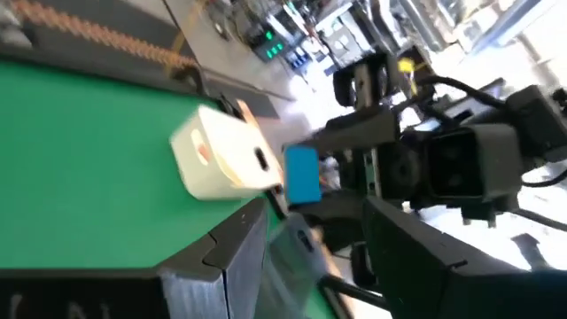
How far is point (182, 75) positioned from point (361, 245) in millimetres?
555

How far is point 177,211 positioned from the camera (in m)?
0.43

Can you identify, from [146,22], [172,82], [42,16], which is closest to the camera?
[172,82]

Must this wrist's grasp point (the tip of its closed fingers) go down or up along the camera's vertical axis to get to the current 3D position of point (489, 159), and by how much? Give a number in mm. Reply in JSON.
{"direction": "up", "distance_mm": 21}

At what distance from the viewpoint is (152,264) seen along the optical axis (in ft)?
1.15

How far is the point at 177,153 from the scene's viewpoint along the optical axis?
0.48 metres

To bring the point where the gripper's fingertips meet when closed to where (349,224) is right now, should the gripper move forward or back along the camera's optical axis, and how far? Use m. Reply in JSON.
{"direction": "forward", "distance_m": 0.101}

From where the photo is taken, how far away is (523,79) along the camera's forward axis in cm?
326.3

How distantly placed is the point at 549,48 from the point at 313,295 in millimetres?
3994

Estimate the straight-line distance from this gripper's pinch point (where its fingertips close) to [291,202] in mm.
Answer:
49

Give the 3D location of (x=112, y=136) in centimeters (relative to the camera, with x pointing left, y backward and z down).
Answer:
(24.1, -39.6, -3.7)

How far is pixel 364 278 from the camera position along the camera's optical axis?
232 mm

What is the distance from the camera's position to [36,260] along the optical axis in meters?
0.26

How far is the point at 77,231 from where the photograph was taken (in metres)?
0.30

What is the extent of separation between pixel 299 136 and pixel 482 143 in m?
3.94

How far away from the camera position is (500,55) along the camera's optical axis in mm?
3314

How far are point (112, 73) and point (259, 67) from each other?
398.2cm

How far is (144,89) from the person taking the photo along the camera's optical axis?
504 millimetres

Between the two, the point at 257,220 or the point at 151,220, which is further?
the point at 151,220

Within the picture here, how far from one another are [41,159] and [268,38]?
14.589 feet

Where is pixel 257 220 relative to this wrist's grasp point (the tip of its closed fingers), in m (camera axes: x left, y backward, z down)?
(0.019, 0.023, -0.002)

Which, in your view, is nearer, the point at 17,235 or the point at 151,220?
the point at 17,235

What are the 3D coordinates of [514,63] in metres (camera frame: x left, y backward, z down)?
(-2.641, -3.280, -1.144)

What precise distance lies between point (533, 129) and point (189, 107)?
55.5 cm

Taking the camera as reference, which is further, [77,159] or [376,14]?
[376,14]

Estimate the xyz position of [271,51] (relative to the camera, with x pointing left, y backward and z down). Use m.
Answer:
(0.221, -4.457, -1.719)

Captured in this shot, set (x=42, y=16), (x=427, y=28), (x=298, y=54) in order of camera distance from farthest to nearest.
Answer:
(x=298, y=54)
(x=427, y=28)
(x=42, y=16)
